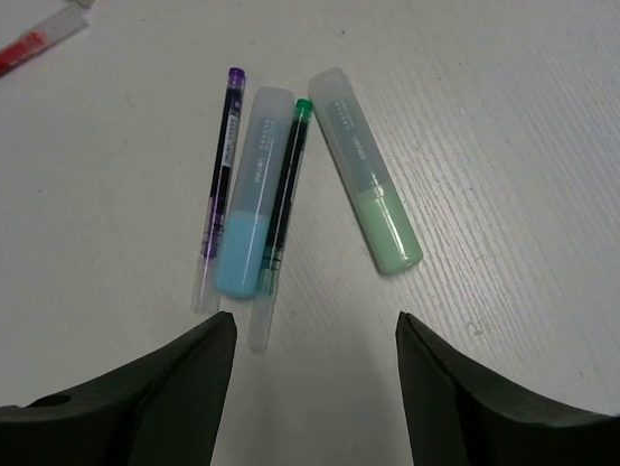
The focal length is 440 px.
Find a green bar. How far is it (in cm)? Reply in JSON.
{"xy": [367, 185], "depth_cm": 23.2}
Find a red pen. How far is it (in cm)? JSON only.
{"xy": [15, 50], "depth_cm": 26.9}
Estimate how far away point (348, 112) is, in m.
0.238
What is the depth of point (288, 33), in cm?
25.7
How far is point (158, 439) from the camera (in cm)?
8.7
